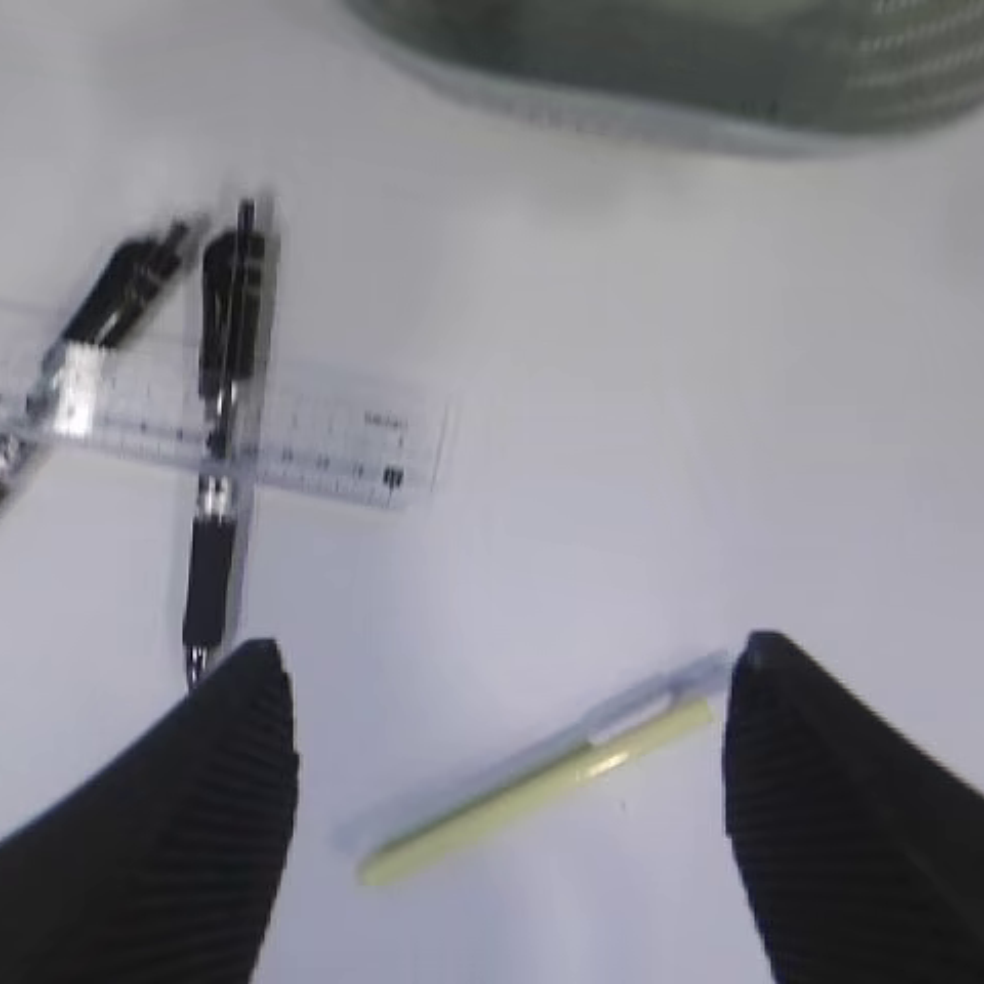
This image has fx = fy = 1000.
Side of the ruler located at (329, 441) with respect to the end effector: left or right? Left
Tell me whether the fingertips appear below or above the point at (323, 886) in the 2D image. Above
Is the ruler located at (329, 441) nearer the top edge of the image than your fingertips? Yes
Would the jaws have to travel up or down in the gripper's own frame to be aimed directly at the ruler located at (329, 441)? Down
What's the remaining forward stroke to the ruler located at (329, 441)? 15.7 cm
